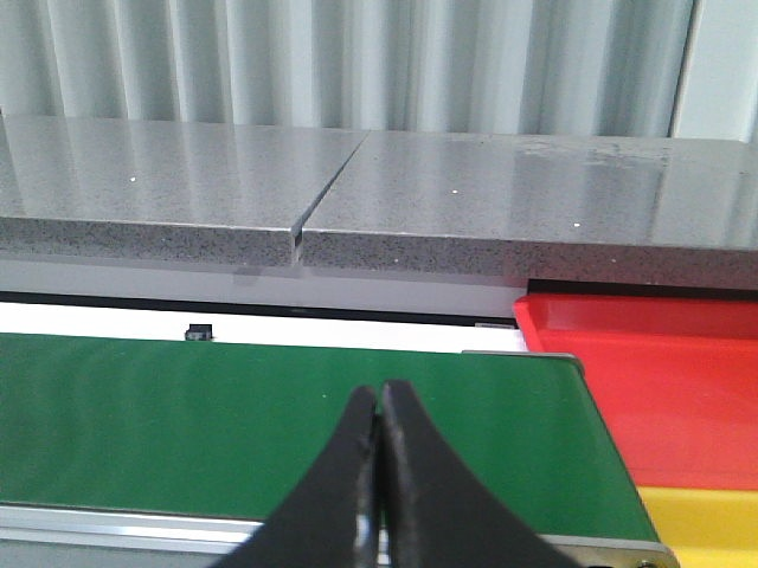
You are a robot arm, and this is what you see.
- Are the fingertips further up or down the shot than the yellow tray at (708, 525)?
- up
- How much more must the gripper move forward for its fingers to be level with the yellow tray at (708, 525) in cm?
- 15.8 centimeters
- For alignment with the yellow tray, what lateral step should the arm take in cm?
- 18.0 centimeters to the right
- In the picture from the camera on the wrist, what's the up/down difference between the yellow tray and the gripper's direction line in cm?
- 17.5 centimeters down
